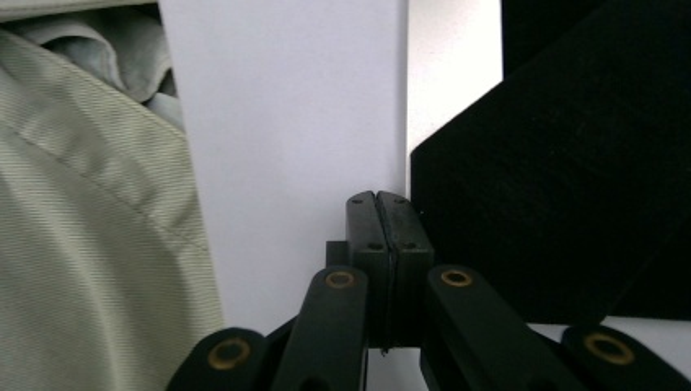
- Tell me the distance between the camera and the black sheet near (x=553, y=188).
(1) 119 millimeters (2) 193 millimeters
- 1
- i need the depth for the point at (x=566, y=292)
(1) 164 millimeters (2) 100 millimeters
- 2
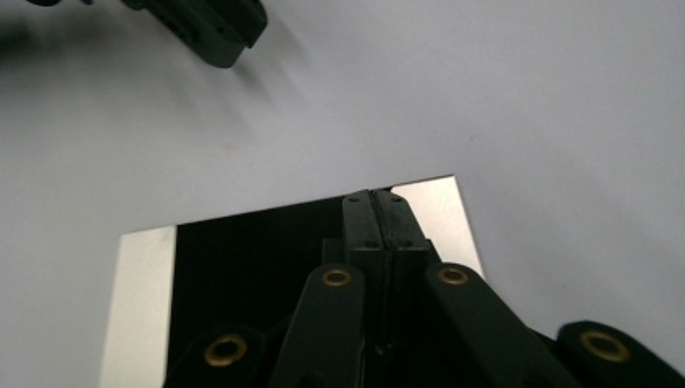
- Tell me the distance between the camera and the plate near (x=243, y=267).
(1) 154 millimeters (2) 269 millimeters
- 1
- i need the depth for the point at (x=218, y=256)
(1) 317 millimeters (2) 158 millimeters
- 2
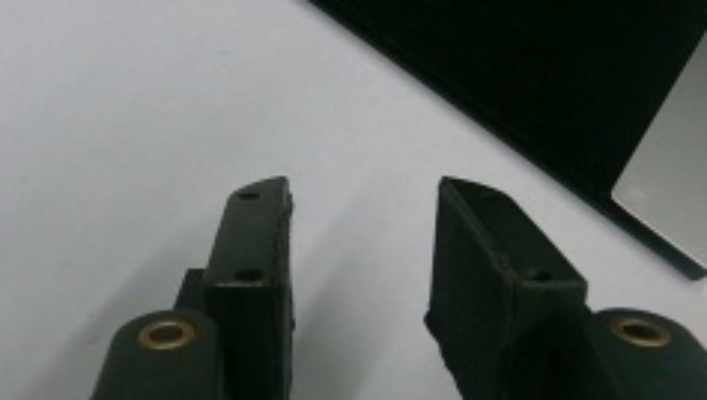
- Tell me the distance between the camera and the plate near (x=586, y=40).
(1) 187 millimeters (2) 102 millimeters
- 1
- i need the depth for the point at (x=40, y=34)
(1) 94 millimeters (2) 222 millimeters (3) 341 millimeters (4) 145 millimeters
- 4
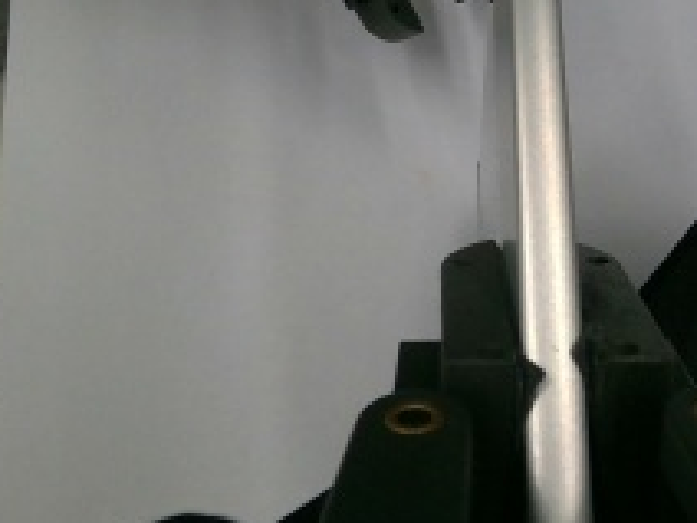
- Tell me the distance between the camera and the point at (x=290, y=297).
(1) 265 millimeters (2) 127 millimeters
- 1
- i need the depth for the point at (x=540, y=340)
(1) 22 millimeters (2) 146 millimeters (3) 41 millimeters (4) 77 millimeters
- 4
